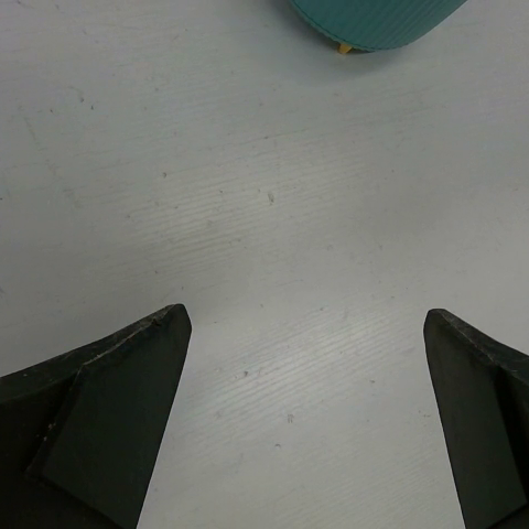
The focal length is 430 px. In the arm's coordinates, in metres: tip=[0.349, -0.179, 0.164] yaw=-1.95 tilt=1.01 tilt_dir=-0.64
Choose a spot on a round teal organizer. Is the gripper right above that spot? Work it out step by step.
Round teal organizer: pixel (362, 24)
Where the gripper would land: (229, 310)
Offset right in the image ≈ 0.068 m
Offset up in the image ≈ 0.178 m
Image right, in the arm's axes = (cos(yaw), sin(yaw)) = (cos(-1.95), sin(-1.95)) = (-0.370, -0.929)
Image up, in the arm's axes = (-sin(yaw), cos(yaw)) = (0.929, -0.370)
Move = offset right * image right + offset up * image up = 0.068 * (-0.370, -0.929) + 0.178 * (0.929, -0.370) = (0.140, -0.129) m
New position = tip + move = (0.349, -0.179) + (0.140, -0.129) = (0.489, -0.308) m
Distance to move = sqrt(0.140^2 + (-0.129)^2) = 0.190 m
Lined up (within 0.02 m)? 0.190 >= 0.02, so no
